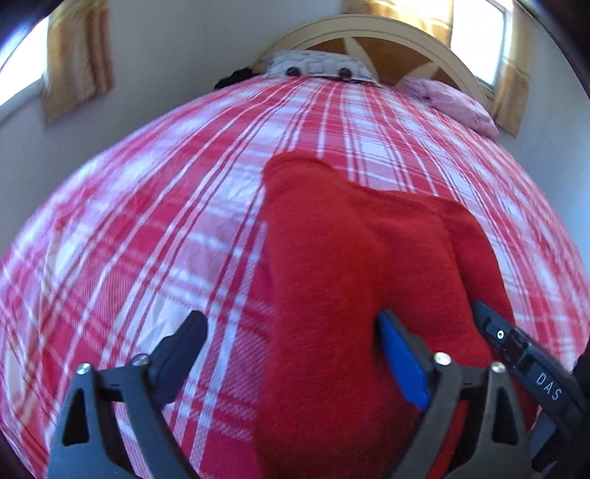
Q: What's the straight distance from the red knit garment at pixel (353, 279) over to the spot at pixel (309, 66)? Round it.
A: Roughly 118 centimeters.
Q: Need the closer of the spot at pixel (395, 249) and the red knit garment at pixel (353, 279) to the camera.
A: The red knit garment at pixel (353, 279) is nearer the lens.
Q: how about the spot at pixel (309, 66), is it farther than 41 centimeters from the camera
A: Yes
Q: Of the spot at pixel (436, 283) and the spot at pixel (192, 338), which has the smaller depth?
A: It looks like the spot at pixel (192, 338) is nearer.
